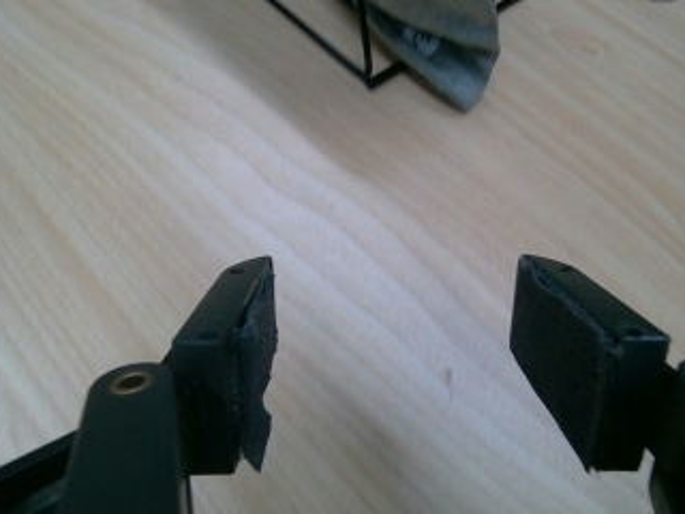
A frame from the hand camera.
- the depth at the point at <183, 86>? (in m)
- 0.203 metres
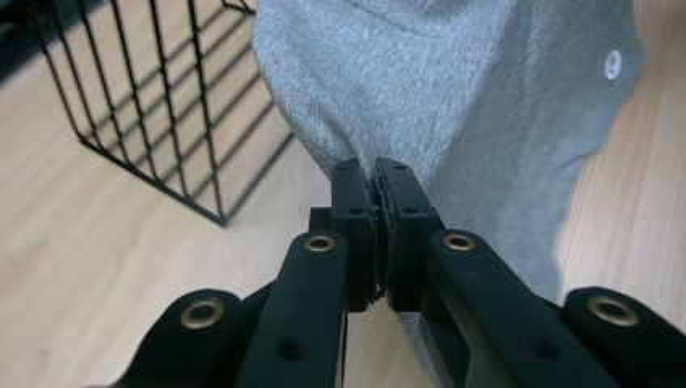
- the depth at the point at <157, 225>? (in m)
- 0.238 metres
